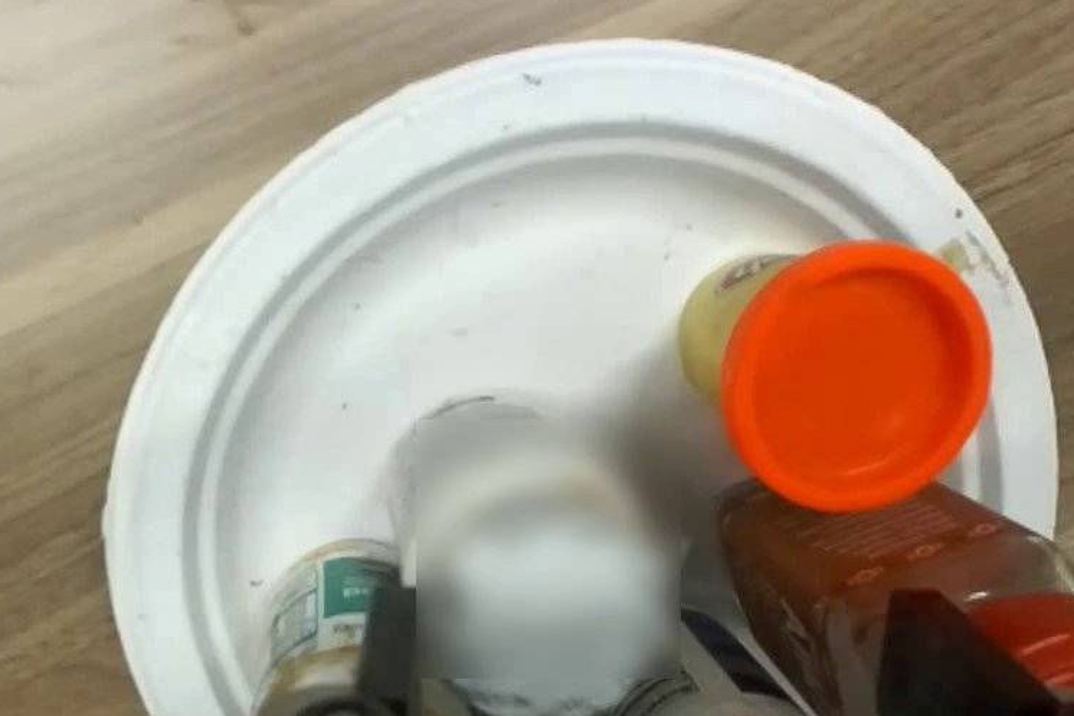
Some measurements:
Which vertical direction in the frame gets the round white plate at column 472, row 251 over to the orange lid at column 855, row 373?
[1] down
[2] up
[1]
In this gripper camera view, is the orange lid too wide to fit between fingers that open to 3 centimeters?
[1] No
[2] Yes
[2]
Picture the camera frozen in place: which way must the orange lid move to reach the horizontal centre of the image?
[1] left
[2] right
[1]
